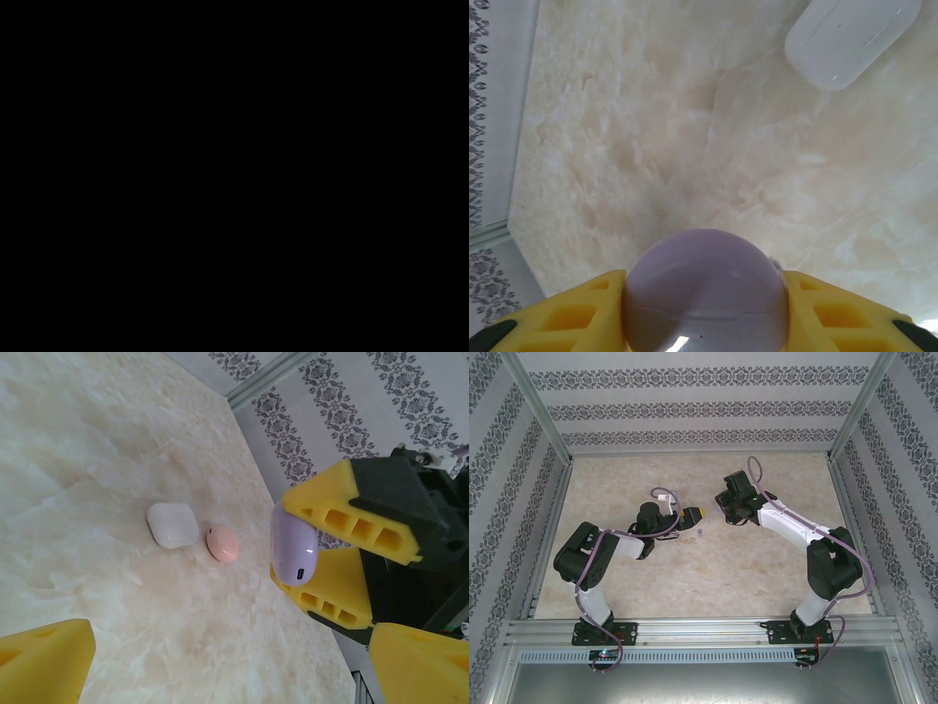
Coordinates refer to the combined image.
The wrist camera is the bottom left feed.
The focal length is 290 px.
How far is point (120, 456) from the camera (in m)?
0.28
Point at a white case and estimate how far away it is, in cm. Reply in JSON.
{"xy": [173, 526], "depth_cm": 26.8}
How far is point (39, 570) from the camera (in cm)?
17.1
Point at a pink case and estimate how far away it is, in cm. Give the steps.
Pixel: (222, 542)
Edge pixels: (213, 524), (231, 561)
Size in pixels = √((231 - 213)² + (561 - 524)²) = 41 px
Actual size ≈ 4.9 cm
Distance from the camera = focal length · actual size / size in pixels = 290 · 4.9 / 41 = 34.7 cm
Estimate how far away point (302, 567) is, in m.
0.14
